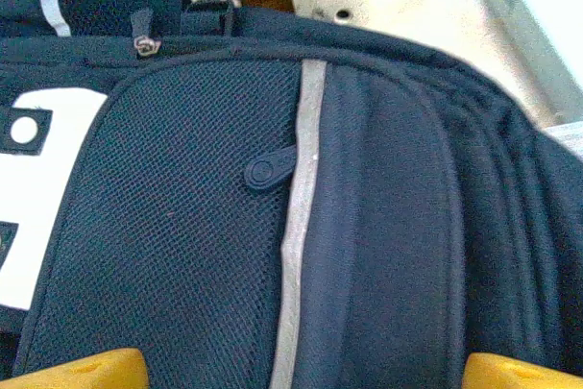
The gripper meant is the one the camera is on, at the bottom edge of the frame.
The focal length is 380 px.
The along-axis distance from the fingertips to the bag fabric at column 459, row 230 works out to 4cm.
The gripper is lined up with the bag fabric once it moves 5cm to the right and 2cm up.
